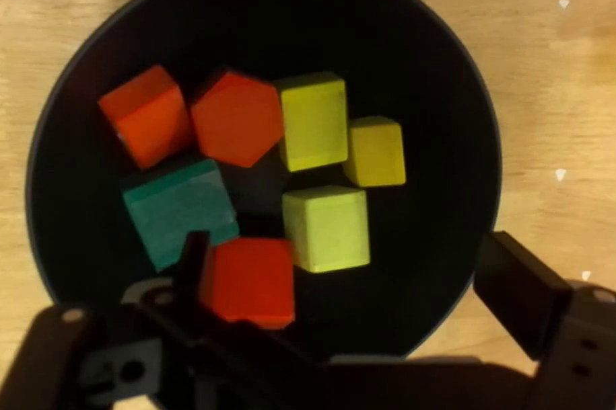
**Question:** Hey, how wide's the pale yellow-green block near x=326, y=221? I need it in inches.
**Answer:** 1.5 inches

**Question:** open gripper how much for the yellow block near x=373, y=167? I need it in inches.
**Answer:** 0.9 inches

